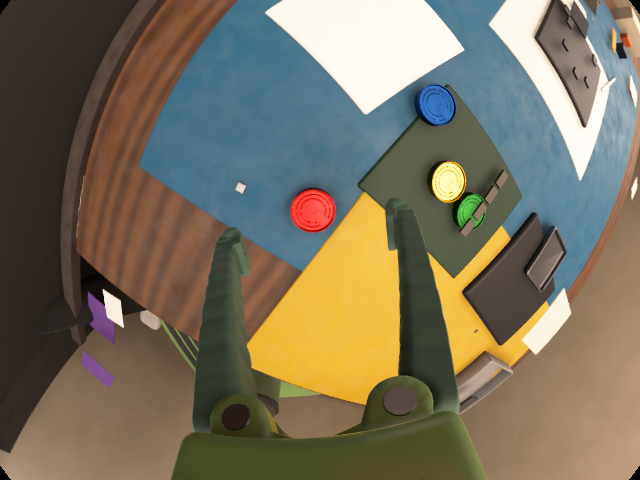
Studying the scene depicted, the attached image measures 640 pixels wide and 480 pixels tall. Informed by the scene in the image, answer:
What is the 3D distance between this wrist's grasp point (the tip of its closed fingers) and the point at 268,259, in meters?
0.160

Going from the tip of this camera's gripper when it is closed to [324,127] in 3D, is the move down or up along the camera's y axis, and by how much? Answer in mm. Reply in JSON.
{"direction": "up", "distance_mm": 141}

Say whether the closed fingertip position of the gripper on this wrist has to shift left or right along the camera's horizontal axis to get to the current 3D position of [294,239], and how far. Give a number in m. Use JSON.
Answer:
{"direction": "left", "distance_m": 0.033}

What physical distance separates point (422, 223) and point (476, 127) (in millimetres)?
184

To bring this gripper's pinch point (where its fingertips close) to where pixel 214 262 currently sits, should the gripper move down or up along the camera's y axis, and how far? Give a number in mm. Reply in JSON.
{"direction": "down", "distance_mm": 26}

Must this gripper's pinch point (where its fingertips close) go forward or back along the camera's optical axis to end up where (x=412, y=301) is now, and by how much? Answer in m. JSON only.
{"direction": "back", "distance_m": 0.143}

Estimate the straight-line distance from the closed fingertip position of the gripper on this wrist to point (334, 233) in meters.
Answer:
0.116

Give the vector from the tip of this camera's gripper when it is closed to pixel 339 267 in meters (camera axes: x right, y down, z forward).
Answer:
(0.036, 0.052, 0.135)

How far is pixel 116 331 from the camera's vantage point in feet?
3.306

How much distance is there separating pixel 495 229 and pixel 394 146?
0.828 feet

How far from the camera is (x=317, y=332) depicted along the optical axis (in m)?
0.421

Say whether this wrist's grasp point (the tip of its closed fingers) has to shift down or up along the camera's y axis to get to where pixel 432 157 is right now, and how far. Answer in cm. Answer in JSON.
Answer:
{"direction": "up", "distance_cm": 11.2}

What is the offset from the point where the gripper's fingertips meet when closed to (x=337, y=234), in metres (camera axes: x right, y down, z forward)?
(0.031, 0.001, 0.114)

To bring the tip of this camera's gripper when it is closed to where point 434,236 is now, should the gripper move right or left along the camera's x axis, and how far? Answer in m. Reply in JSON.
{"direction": "right", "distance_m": 0.191}

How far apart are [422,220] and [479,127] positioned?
18.4 cm

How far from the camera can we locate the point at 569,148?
286mm

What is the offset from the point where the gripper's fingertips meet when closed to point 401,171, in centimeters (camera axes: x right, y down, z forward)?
(12.1, -8.8, 7.8)

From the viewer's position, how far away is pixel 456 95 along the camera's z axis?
26.6 cm

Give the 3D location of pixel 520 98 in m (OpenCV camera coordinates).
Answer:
(0.363, -0.256, 0.261)

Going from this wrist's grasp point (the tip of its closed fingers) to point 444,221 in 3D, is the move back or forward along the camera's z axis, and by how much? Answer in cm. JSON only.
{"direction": "forward", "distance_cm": 10.9}
